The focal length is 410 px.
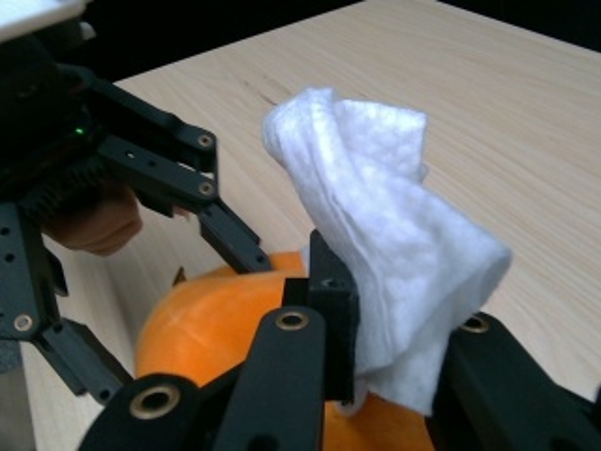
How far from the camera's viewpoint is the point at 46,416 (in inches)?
8.71

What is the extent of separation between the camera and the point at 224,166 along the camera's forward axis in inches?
14.09

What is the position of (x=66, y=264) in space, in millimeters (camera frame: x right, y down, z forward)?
(-166, 27, 297)

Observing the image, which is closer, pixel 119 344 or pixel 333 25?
pixel 119 344

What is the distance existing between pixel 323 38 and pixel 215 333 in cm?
49.6

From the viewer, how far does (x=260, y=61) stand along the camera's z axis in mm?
499

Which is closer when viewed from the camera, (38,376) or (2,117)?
(2,117)

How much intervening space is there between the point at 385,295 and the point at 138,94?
47.4 centimetres

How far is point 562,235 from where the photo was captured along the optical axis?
0.266 meters

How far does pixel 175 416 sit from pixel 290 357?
1.7 cm

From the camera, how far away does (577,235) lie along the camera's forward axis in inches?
10.42

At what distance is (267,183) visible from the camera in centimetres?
33.6

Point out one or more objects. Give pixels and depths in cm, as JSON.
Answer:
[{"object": "white wipe", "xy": [389, 247], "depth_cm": 6.9}]

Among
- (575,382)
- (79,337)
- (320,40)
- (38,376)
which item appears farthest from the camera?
(320,40)

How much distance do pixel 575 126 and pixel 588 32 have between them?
1.306 meters

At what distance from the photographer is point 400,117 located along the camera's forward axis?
82mm

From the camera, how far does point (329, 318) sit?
7.4cm

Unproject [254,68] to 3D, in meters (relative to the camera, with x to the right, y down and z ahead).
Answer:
(-0.054, -0.185, 0.484)
